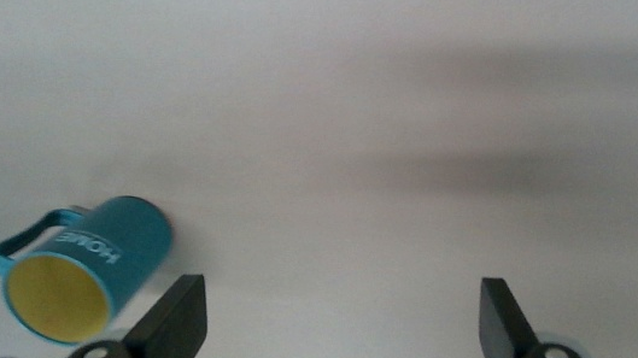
### Operator question: is the cup to the gripper's left in this view? Format: JSON
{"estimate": true}

### How big is the gap between the gripper tips and the handle seen at (51, 221) (mm)? No need to be exact. Format: JSON
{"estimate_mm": 374}

### Estimate how much forward motion is left before the fingertips draw even with the cup. [mm] No need to be exact. Format: JSON
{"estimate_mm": 205}

